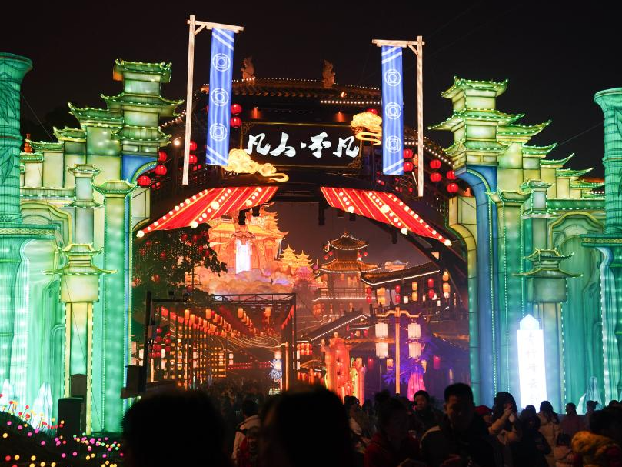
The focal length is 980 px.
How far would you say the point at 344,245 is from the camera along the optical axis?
40655 mm

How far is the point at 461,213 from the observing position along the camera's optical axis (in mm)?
23191

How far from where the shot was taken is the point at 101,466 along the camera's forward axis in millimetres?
14693

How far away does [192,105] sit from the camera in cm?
2063

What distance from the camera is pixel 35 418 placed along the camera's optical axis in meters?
18.9

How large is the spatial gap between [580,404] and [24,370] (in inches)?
465

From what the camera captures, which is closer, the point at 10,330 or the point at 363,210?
the point at 10,330

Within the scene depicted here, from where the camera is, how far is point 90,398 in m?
20.1

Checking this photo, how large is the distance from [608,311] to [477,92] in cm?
569

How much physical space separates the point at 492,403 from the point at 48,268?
33.4 ft

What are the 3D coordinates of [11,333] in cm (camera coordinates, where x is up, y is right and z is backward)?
(-186, -559, -1826)

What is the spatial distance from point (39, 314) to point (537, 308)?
11.0 m

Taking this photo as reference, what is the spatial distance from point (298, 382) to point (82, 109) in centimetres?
1828

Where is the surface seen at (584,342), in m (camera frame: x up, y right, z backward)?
(-2.53, 6.35, -22.96)

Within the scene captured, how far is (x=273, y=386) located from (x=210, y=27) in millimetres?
42232

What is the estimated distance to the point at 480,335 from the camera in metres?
22.5

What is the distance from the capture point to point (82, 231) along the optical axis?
20.7 m

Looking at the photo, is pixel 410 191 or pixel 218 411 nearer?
pixel 218 411

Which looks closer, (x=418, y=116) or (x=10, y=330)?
(x=10, y=330)

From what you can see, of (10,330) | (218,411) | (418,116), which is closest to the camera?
(218,411)

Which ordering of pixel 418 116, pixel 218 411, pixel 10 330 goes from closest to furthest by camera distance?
pixel 218 411
pixel 10 330
pixel 418 116

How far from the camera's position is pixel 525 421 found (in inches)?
418

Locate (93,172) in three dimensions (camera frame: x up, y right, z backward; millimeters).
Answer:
(1273, -4561, -20565)
